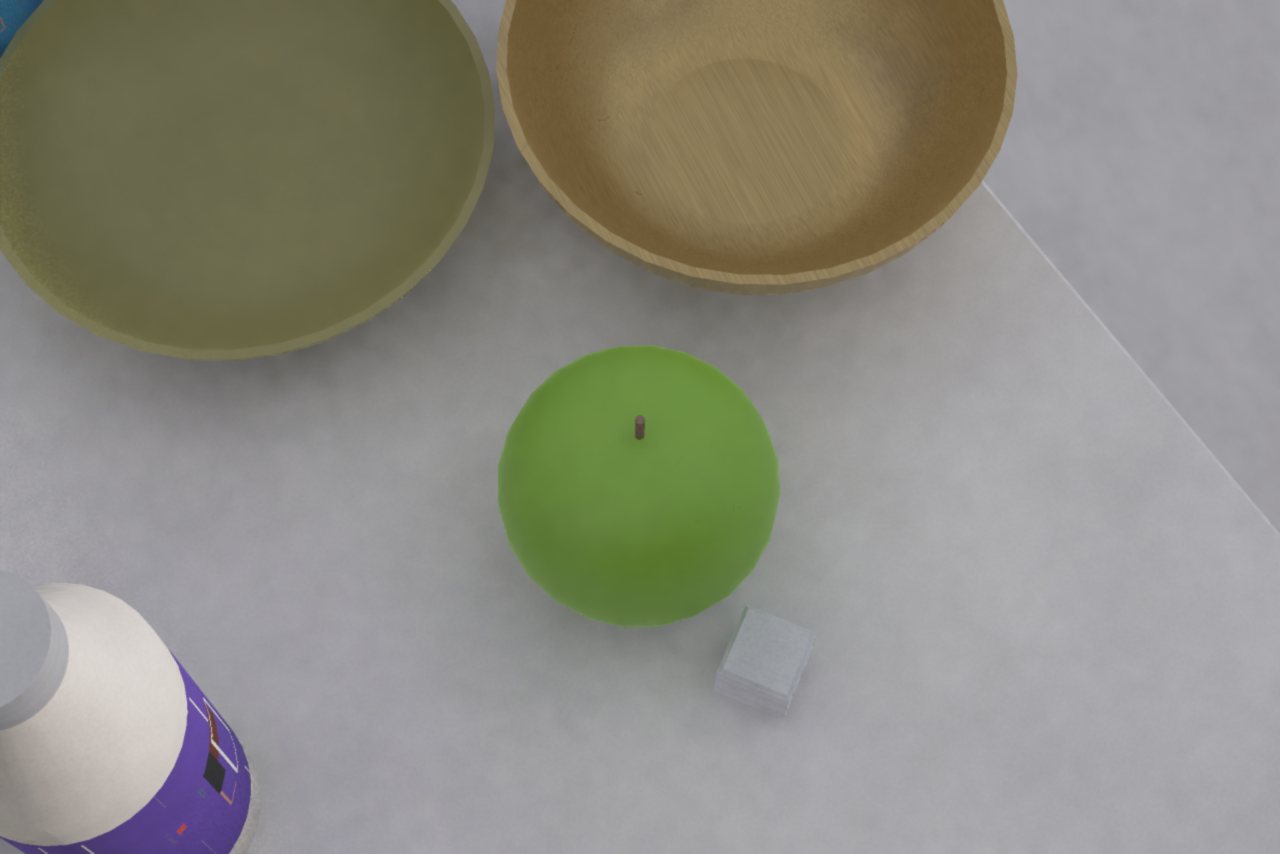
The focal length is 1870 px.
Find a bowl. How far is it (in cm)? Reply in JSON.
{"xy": [758, 127], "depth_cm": 59.2}
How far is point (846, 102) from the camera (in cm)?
59.5
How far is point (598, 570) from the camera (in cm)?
48.0
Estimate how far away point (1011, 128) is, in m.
0.984
